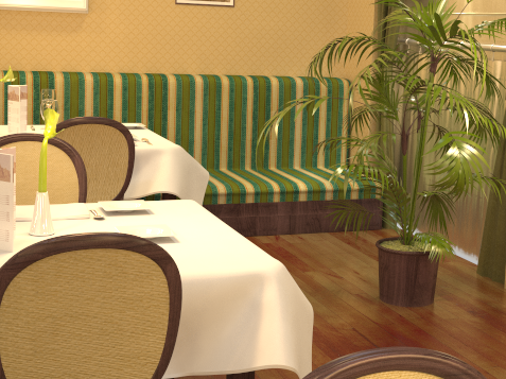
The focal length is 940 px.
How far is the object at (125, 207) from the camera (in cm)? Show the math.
Edge pixels: (98, 206), (148, 205)
True size ≈ 17.1 cm
Size in the image = sqrt((148 - 98)^2 + (206 - 205)^2) = 50 px
Distance = focal length * true size / size in the image = 940 * 17.1 / 50 = 321.5 cm
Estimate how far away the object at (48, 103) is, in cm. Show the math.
Edge pixels: (44, 88), (44, 123)
True size ≈ 20.4 cm
Size in the image = 123 - 88 = 35 px
Distance = focal length * true size / size in the image = 940 * 20.4 / 35 = 547.9 cm
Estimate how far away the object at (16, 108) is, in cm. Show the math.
Edge pixels: (17, 84), (17, 133)
True size ≈ 26.0 cm
Size in the image = 133 - 84 = 49 px
Distance = focal length * true size / size in the image = 940 * 26.0 / 49 = 498.8 cm
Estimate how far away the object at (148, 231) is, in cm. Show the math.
Edge pixels: (116, 231), (172, 231)
True size ≈ 16.9 cm
Size in the image = 172 - 116 = 56 px
Distance = focal length * true size / size in the image = 940 * 16.9 / 56 = 283.7 cm
